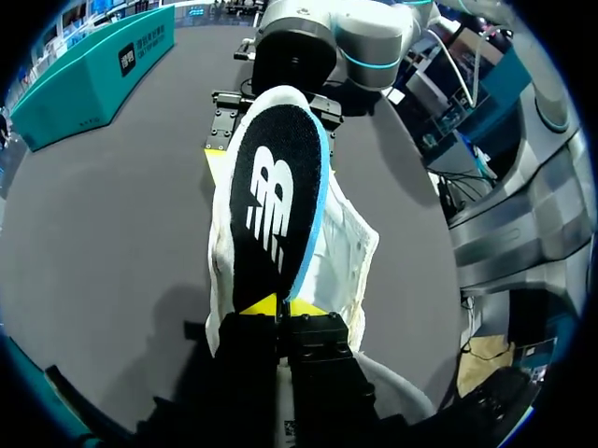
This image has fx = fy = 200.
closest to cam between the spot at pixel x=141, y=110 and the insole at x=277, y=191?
the insole at x=277, y=191

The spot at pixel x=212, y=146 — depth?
14.9 cm

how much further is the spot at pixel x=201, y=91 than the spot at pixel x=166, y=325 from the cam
11.0 cm

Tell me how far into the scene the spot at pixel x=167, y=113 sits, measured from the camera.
21.6 cm

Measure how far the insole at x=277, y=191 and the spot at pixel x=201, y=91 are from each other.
28.1 cm

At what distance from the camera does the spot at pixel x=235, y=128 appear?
16.3 cm

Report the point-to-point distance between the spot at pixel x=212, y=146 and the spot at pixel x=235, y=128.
3.1 cm

